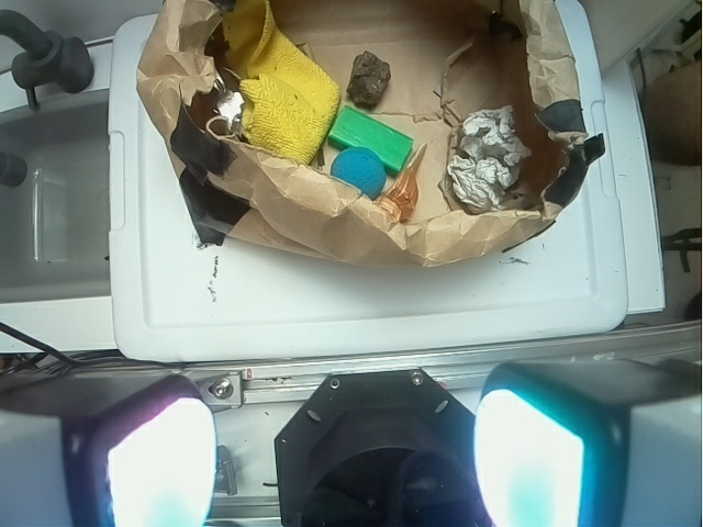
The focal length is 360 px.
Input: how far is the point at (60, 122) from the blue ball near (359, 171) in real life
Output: 32.8 centimetres
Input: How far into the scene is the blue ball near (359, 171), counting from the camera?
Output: 25.4 centimetres
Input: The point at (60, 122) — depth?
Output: 35.1 centimetres
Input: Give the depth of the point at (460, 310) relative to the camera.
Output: 27.3 centimetres
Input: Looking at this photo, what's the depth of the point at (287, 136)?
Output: 26.2 centimetres
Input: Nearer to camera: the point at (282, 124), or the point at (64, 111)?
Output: the point at (282, 124)
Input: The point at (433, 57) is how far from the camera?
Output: 29.0 centimetres
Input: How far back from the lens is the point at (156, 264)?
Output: 28.4 centimetres
